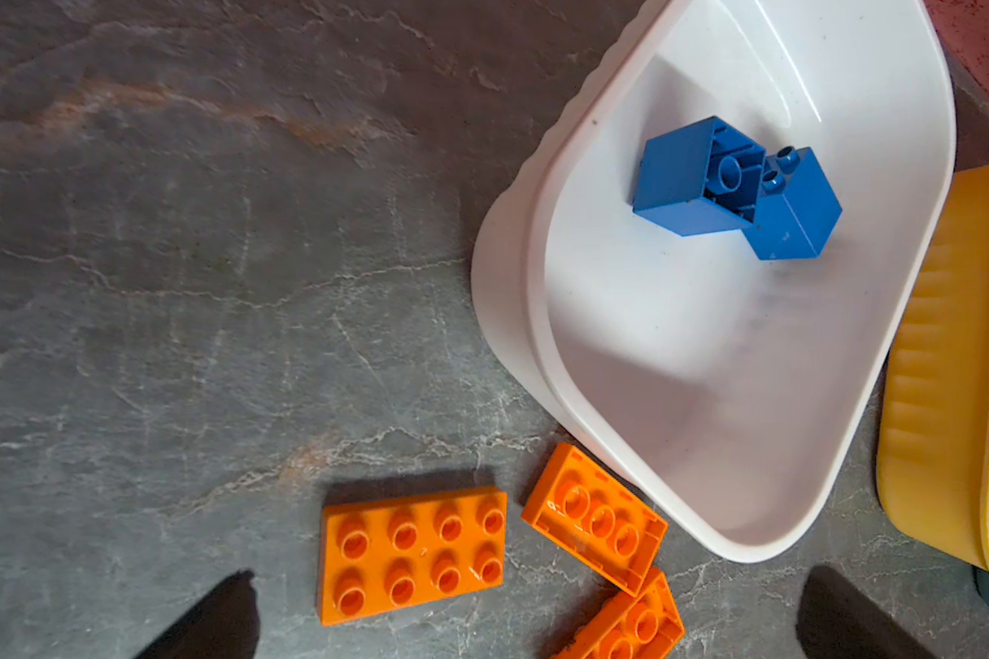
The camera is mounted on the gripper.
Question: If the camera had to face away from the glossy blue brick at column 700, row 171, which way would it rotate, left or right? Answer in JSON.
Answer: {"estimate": "left"}

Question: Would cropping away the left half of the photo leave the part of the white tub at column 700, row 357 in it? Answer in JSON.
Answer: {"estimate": "yes"}

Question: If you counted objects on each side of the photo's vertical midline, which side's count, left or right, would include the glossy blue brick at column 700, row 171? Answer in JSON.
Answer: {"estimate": "right"}

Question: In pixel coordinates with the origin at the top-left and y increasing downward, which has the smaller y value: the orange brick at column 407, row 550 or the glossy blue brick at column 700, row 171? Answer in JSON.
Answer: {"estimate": "the glossy blue brick"}

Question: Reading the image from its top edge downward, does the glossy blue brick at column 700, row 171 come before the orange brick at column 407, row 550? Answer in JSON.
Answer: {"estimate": "yes"}

